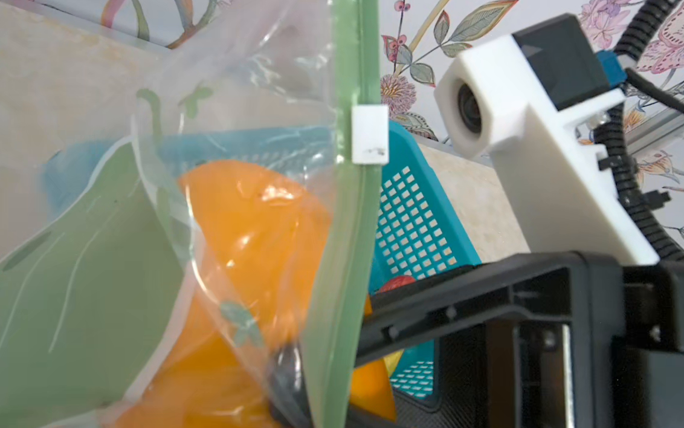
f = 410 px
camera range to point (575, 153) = 5 inches
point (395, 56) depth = 21 inches
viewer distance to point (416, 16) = 19 inches
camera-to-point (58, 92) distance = 15 inches
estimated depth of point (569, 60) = 5 inches
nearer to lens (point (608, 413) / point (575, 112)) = Point (608, 413)
